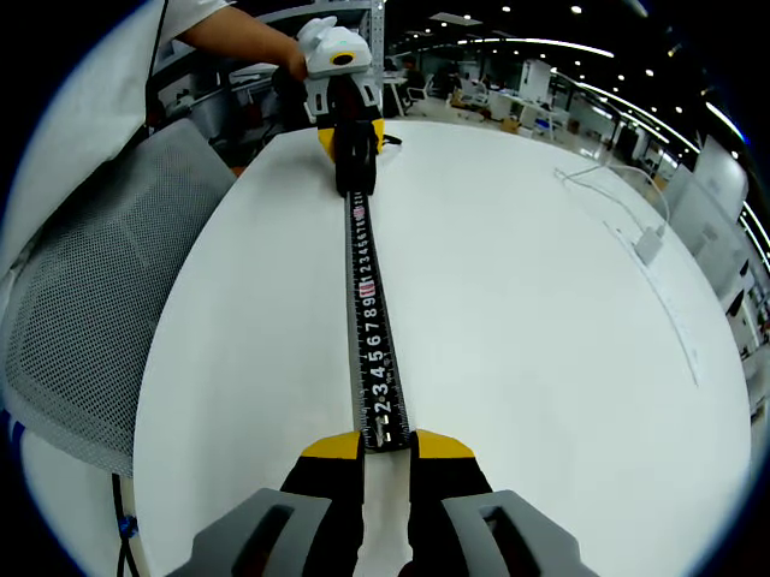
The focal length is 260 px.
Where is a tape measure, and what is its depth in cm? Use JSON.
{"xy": [383, 423], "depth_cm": 11.8}
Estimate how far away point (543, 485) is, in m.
0.10
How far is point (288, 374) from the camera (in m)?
0.14
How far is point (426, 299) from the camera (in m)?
0.18
